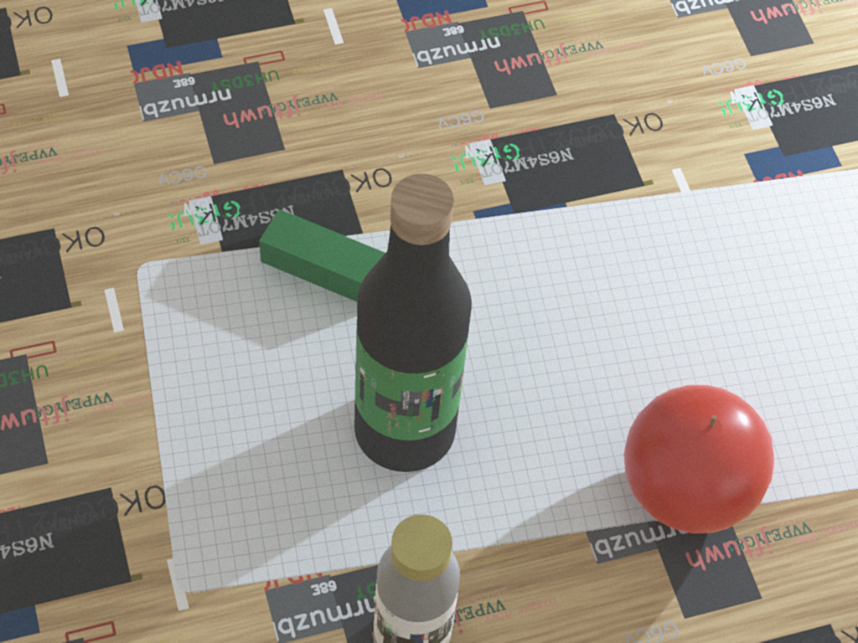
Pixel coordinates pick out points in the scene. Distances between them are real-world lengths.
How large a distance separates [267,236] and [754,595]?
14.08 inches

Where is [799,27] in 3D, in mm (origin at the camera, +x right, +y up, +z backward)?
(254, 201, -1237)

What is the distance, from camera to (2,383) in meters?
1.064

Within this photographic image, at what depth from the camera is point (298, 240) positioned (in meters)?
1.098

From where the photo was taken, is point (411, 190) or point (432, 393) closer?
point (411, 190)

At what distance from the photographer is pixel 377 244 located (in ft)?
3.699

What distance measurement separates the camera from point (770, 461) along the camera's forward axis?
39.24 inches

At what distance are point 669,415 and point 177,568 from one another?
28.6 cm

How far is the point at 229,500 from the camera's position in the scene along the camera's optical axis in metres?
1.032

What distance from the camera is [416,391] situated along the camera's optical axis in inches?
37.97

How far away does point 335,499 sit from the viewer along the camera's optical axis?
103.5cm

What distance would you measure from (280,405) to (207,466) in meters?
0.057

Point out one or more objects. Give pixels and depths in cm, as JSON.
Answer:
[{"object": "block", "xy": [317, 254], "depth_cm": 109.4}]

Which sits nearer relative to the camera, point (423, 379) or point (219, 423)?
point (423, 379)

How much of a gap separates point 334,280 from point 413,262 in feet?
0.711

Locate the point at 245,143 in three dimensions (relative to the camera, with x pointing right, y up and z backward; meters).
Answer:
(-0.118, 0.115, -1.164)

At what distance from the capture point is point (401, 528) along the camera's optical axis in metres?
0.888

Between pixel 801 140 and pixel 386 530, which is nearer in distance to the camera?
pixel 386 530
